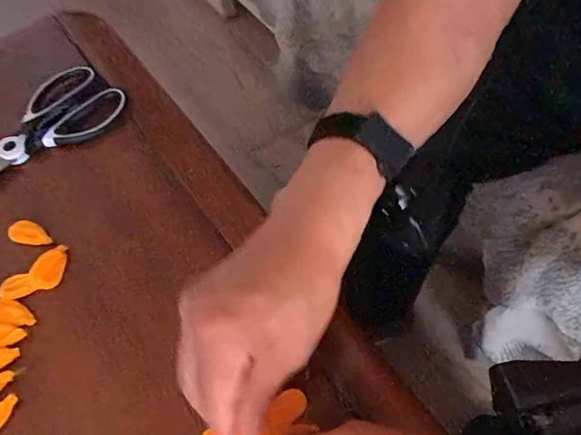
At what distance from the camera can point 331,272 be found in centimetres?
26.1

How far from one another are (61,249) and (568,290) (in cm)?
54.2

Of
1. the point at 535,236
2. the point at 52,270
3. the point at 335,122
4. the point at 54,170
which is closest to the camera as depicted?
the point at 335,122

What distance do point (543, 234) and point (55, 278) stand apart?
0.505 m

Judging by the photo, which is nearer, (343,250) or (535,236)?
(343,250)

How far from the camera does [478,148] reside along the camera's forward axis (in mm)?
465

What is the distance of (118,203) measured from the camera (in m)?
0.476

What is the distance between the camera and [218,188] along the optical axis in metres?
0.501

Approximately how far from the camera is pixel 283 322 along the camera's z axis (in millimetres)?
245

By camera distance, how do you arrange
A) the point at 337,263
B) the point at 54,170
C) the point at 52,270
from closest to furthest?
the point at 337,263, the point at 52,270, the point at 54,170

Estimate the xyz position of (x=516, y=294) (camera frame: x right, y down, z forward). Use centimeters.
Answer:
(29.4, 10.0, 54.8)

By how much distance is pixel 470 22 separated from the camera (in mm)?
303

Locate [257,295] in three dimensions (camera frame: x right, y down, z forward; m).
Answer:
(-0.017, 0.041, 0.235)

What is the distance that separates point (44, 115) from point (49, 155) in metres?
0.038

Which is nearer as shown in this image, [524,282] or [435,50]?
[435,50]

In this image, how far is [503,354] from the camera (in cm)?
72.4

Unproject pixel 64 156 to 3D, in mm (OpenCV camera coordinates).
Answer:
(-212, -56, 453)

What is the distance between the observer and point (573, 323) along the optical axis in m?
0.536

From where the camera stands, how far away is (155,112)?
1.547 ft

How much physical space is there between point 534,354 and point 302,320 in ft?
2.123

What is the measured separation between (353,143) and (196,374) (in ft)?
0.540

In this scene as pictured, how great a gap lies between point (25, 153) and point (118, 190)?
83 millimetres

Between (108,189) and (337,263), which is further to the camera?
(108,189)
